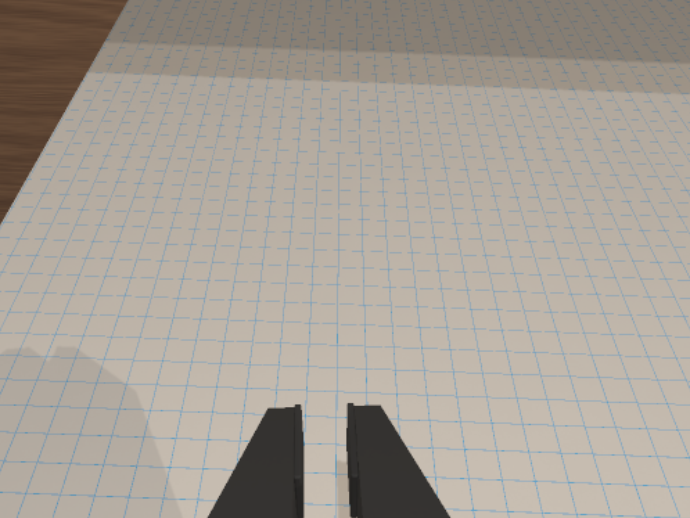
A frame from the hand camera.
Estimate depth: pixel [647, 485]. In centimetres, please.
20.2 centimeters.
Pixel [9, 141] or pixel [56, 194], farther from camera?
Pixel [9, 141].
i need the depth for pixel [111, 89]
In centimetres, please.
35.0 centimeters.
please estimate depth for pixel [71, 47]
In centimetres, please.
122.4 centimeters.
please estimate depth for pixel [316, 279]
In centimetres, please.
25.6 centimeters.
